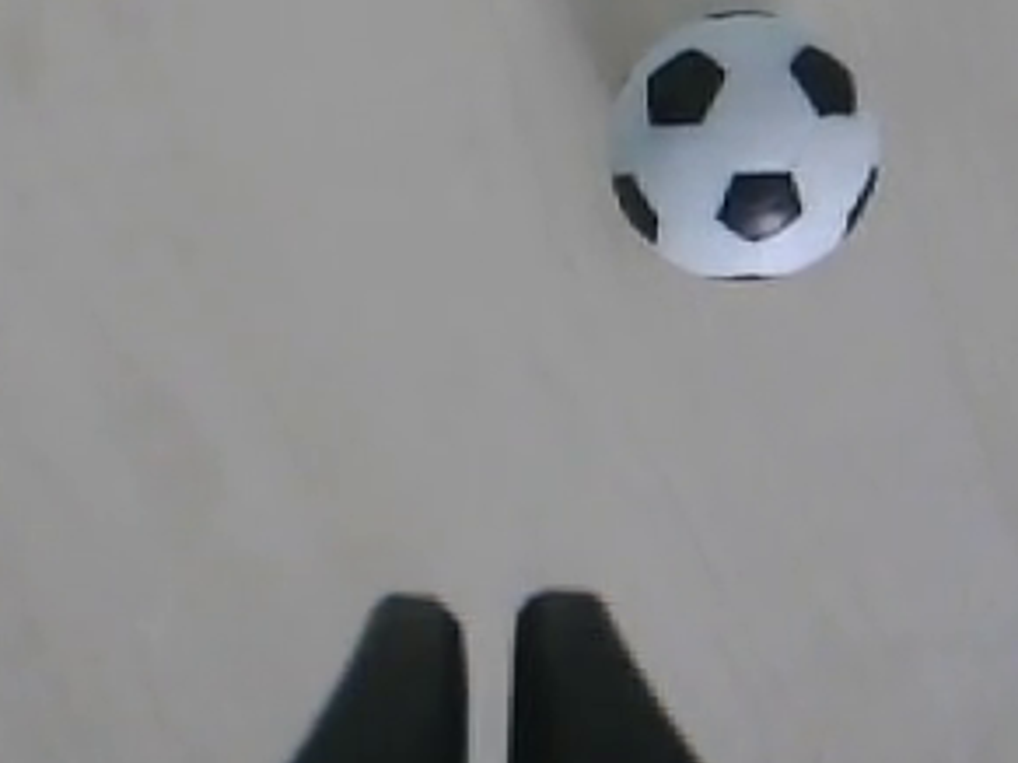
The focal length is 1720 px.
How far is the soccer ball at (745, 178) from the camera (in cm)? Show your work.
Real size ≈ 3.4 cm
Endpoints: (745, 8), (745, 278)
Size in pixels = 278 − 8 = 270 px
Distance = focal length × real size / size in pixels = 1720 × 3.4 / 270 = 21.7 cm
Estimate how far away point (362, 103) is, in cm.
24.4
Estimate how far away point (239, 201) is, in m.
0.24
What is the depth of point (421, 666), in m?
0.10
